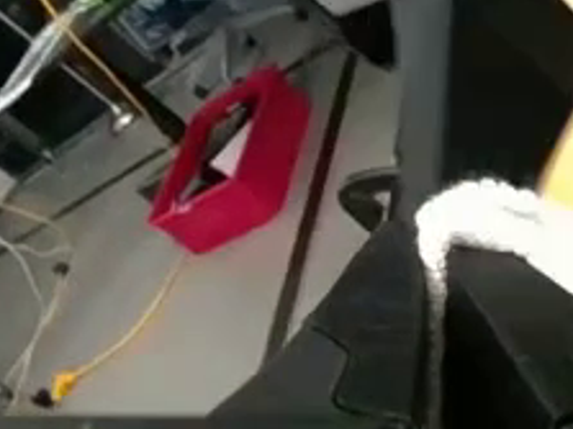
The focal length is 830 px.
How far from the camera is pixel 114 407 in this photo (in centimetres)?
266.5

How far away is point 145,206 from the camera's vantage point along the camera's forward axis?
3607mm

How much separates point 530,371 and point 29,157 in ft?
16.854

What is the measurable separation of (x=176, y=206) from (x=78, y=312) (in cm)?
76.2

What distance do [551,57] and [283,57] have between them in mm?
3331

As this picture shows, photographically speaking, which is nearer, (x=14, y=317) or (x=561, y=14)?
(x=561, y=14)

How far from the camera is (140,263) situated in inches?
128.22

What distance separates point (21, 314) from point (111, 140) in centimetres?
122.4

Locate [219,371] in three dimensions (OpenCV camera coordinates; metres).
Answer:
(-0.178, 0.421, 2.339)

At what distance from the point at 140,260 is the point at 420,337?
323.4 centimetres

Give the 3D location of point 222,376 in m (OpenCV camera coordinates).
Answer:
(-0.170, 0.433, 2.329)

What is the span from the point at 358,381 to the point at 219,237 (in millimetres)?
2792

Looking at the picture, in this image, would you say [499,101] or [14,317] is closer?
[499,101]

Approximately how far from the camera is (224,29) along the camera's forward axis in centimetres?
359.8

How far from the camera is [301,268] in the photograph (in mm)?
2368

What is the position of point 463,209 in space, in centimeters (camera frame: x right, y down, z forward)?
(2.3, -0.1, 10.7)

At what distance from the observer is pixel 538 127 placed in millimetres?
138

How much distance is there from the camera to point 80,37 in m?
2.654

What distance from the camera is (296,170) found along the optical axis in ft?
9.110

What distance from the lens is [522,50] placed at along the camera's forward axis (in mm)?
140
